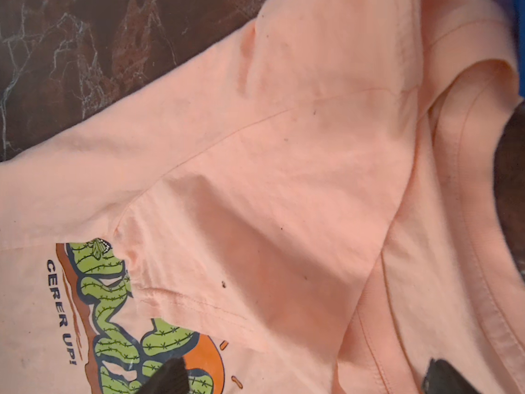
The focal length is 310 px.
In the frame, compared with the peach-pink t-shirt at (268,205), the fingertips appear lower.
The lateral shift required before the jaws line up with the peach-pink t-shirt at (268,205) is 1.9 cm to the left.
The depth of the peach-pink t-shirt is 19.3 cm.
